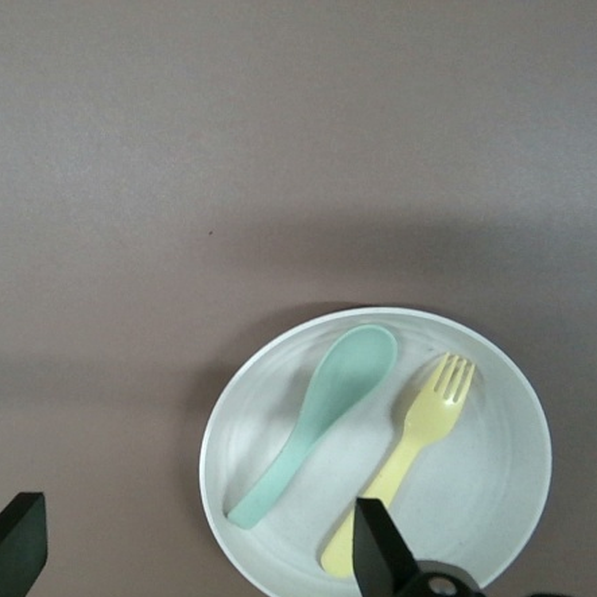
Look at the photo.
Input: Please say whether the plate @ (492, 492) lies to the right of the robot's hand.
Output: Yes.
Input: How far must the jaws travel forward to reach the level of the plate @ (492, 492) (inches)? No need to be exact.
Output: 6 in.
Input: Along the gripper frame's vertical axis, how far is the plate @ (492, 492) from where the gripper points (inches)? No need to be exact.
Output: 2 in down.
